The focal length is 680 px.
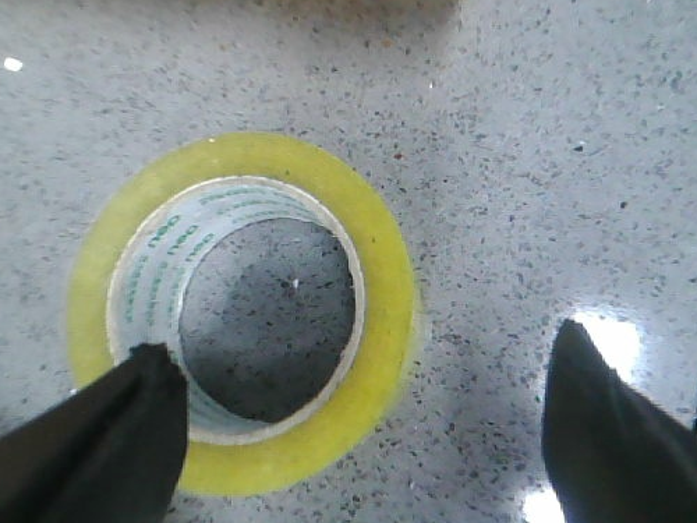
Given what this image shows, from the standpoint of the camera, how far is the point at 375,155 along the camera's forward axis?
0.865 ft

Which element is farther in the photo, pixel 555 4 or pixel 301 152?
pixel 555 4

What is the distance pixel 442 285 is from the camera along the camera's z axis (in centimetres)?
25.0

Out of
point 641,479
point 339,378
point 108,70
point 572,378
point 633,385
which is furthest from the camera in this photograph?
point 108,70

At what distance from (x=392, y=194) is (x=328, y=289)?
0.143 feet

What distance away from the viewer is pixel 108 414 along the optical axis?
0.290 feet

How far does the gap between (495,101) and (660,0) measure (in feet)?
0.24

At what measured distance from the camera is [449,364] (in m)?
0.24

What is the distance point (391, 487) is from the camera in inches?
9.52

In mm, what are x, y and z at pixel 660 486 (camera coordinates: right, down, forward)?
(37, 27, 81)

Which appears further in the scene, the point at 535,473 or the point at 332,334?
the point at 332,334

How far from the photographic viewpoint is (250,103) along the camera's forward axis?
0.908 feet

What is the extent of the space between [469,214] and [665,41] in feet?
0.32

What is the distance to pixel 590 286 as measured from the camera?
0.789 feet

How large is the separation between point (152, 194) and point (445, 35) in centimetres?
12.9

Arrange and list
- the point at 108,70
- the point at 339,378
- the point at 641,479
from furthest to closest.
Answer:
the point at 108,70 > the point at 339,378 > the point at 641,479

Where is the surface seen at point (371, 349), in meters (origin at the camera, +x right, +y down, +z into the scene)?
(0.007, 0.026, 0.202)

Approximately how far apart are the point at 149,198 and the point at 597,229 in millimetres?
155

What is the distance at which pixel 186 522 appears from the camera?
25.3 cm

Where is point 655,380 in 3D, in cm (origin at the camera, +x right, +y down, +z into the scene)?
(10.5, 4.0, 23.1)

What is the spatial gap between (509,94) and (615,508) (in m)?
0.20

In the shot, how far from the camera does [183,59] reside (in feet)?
0.94

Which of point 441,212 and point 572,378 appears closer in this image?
point 572,378
